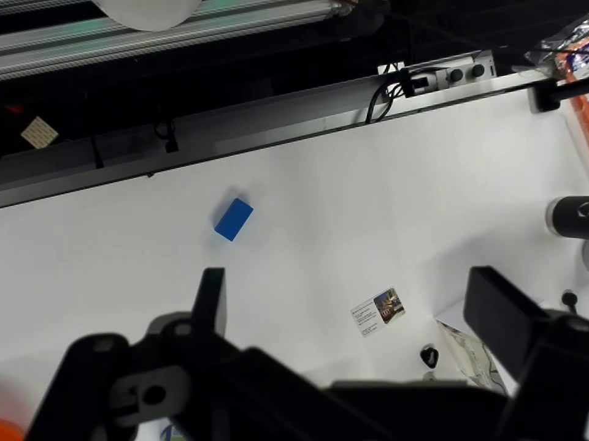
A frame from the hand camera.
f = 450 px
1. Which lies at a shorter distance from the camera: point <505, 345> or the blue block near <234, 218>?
Point <505, 345>.
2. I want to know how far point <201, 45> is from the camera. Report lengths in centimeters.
62.2 cm.
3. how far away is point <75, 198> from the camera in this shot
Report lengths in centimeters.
64.3 cm.
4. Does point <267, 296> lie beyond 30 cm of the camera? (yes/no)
Yes.
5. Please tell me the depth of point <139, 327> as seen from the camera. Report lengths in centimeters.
67.5 cm.
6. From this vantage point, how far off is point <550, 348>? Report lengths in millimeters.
104 mm.
